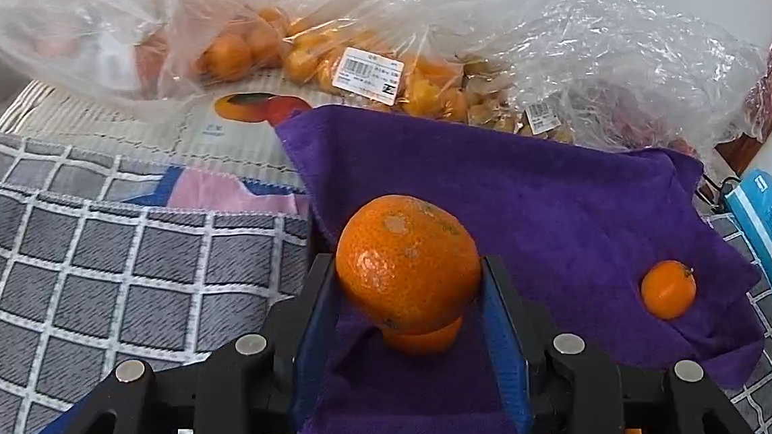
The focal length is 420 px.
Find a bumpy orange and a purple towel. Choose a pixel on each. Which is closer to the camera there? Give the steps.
Bumpy orange: pixel (406, 259), depth ≈ 10.0 cm
Purple towel: pixel (578, 222), depth ≈ 29.9 cm
Compare the depths: 10.0 < 29.9
Answer: bumpy orange
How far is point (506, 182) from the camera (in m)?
0.313
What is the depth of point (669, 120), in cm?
35.5
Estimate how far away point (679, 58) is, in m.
0.278
